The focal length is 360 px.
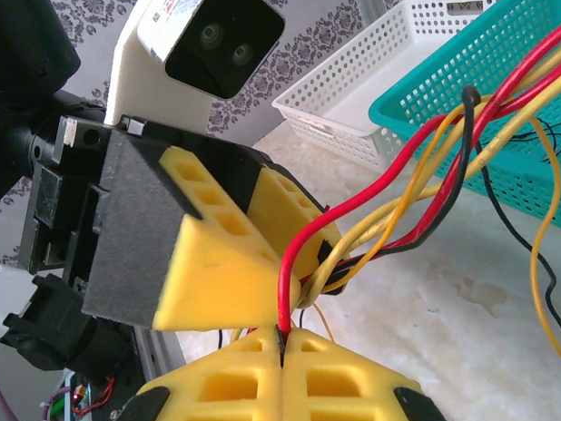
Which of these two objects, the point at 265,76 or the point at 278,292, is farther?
the point at 265,76

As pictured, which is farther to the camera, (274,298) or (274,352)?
(274,298)

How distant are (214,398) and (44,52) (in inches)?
6.50

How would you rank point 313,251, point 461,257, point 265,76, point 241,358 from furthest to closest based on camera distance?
1. point 265,76
2. point 461,257
3. point 313,251
4. point 241,358

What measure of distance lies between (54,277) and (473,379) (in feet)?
1.408

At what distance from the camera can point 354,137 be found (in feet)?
1.516

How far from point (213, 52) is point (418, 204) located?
34.7 cm

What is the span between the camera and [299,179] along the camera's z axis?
0.567 meters

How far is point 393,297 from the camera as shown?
0.355 m

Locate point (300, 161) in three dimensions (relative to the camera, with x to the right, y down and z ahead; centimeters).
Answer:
(3.4, -8.3, 60.1)

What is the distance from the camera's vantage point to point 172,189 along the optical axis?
0.328 ft

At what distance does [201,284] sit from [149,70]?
0.087m

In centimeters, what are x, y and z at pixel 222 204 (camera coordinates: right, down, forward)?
(-1.8, -0.2, 11.2)

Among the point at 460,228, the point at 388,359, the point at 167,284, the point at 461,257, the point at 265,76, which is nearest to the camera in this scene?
the point at 167,284

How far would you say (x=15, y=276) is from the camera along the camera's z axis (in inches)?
14.62

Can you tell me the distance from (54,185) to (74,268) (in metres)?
0.031

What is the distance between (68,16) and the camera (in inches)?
21.87

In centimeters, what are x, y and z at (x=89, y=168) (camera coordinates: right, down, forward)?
(-7.0, -1.5, 13.0)

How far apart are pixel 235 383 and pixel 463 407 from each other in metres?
0.269

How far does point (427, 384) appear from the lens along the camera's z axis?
0.288 metres

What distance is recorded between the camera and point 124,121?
0.134 m

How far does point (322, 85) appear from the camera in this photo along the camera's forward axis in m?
0.649

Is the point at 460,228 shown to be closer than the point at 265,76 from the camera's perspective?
Yes
